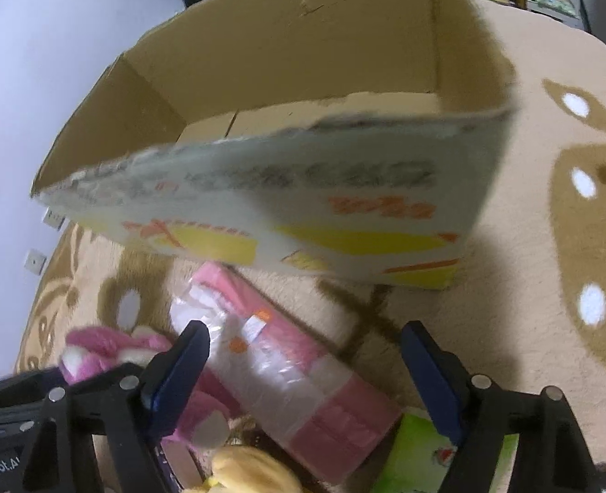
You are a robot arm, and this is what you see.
Question: I need the actual distance from point (376, 413) to the pink tissue pack at (306, 384), not the on-screen one. In centimetres, please. No need to be exact. Reply in plain English.
Answer: 3 centimeters or so.

Question: Give me the direct distance from point (246, 70) to point (321, 75). In centimetres, please. No need to be exact. Reply in plain English.
Answer: roughly 6 centimeters

Question: If I'm looking through this camera, how far away is the pink tissue pack at (306, 384) (centimetres)? No need to be exact. Reply in plain English.
Answer: It's roughly 11 centimeters from the lens.

Question: Compare point (215, 305) with point (246, 70): which one is closer to the camera? Reply in plain English.
Answer: Point (215, 305) is in front.

Question: How far is it from point (337, 455) over to point (215, 305) (centimetres)? No need to be exact. Reply in plain English.
Answer: About 9 centimeters, straight-line.

